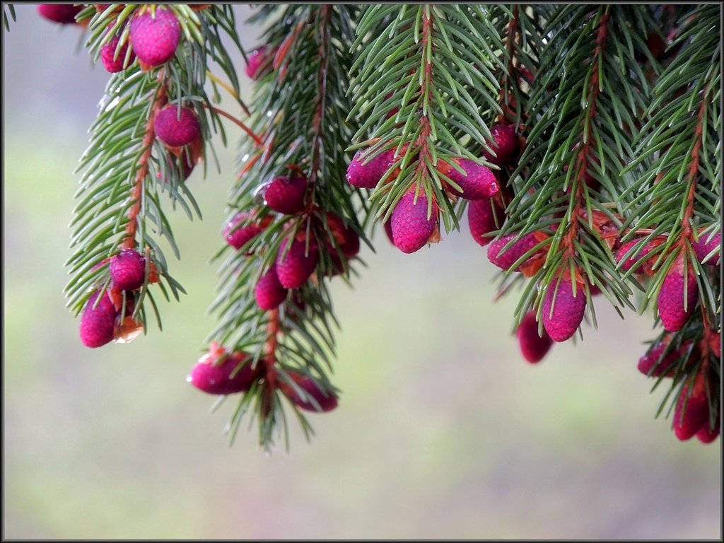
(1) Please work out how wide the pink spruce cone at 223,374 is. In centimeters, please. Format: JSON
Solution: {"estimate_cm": 1.2}
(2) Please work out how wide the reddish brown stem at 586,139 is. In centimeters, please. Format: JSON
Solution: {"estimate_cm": 0.3}
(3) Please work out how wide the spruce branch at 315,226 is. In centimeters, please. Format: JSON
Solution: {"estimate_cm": 4.5}
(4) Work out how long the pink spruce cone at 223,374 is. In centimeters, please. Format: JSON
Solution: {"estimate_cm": 2.6}
